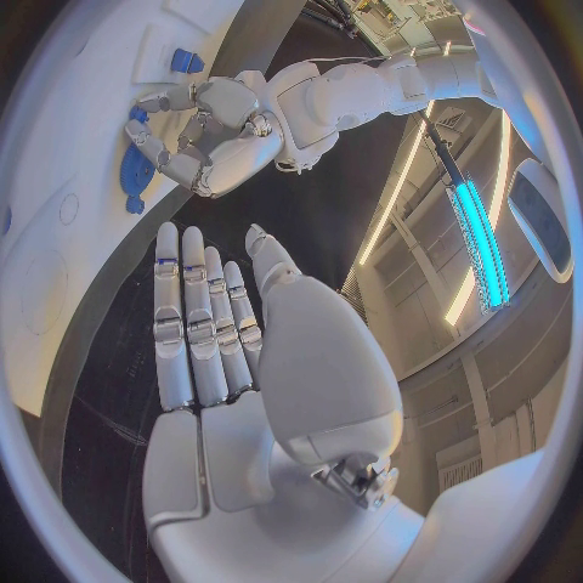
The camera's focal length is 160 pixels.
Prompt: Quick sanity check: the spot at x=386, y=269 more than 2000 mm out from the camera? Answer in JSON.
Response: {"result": true}

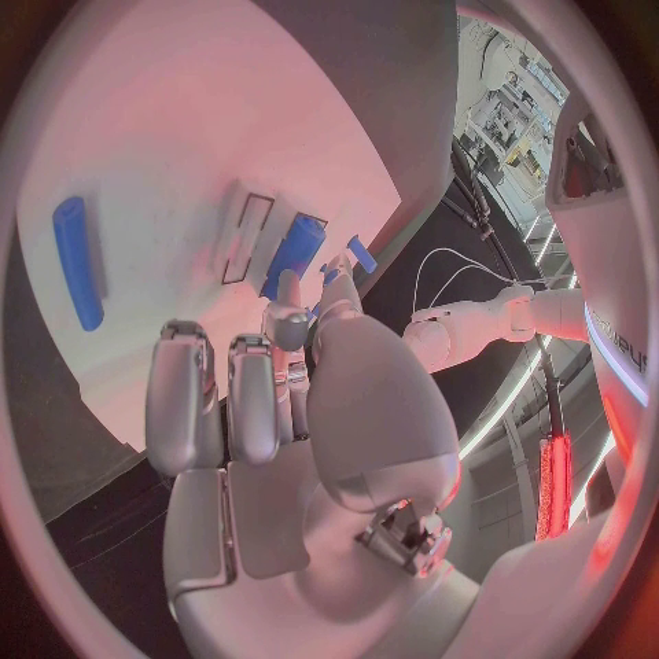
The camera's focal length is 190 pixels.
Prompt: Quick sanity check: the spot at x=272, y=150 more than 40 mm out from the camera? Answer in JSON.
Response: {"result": true}

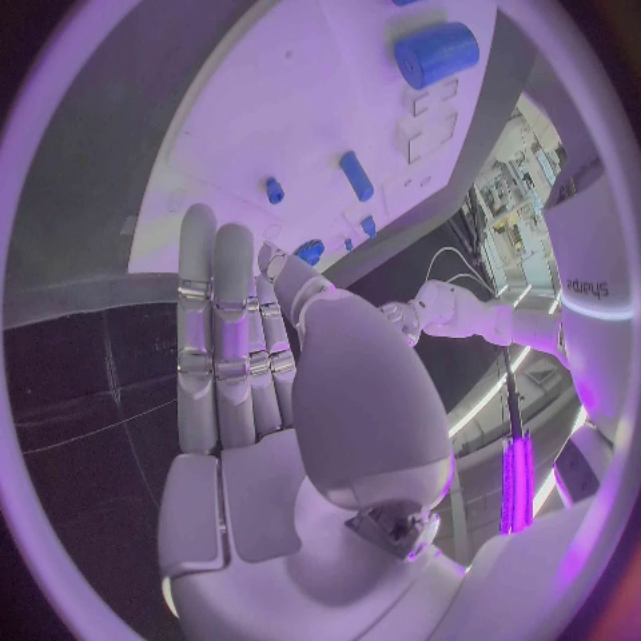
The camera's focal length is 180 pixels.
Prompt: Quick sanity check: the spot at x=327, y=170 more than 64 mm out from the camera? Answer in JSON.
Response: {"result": true}

